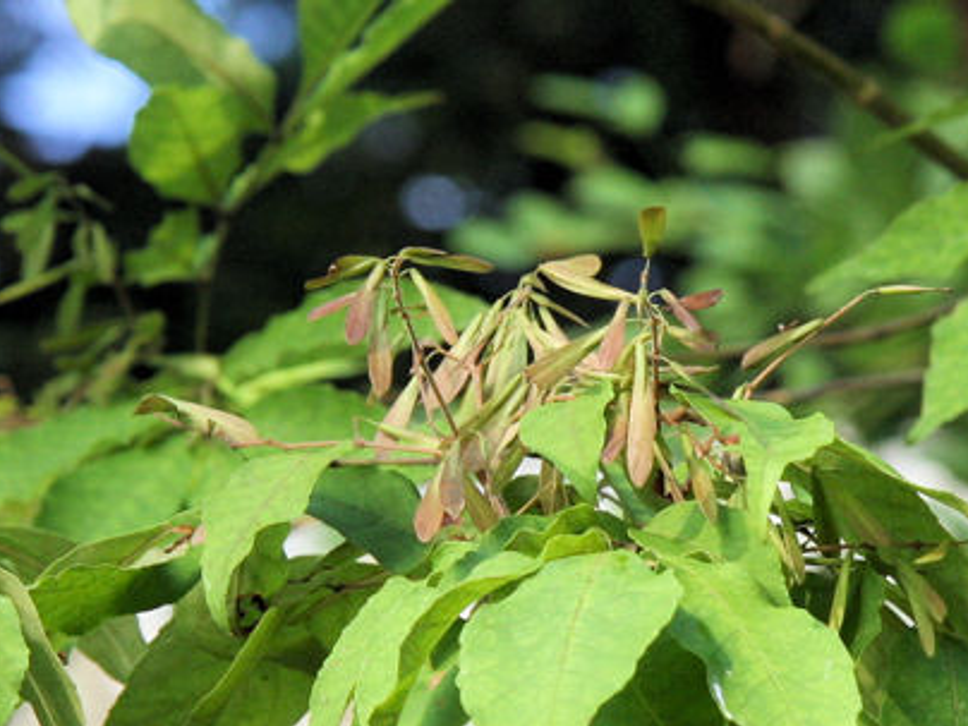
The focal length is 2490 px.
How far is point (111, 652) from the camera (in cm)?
71.1
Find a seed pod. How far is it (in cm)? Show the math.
Position in the image: (640, 422)
Opposite edges: (640, 487), (643, 346)
Size in the image = √((643 − 640)² + (487 − 346)²) = 141 px
Real size ≈ 3.4 cm
Distance from the camera = focal length × real size / size in the image = 2490 × 3.4 / 141 = 60.0 cm
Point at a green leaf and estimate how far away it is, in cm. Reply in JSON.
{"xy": [420, 655], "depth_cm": 57.3}
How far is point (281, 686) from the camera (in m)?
0.678
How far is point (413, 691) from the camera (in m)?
0.574
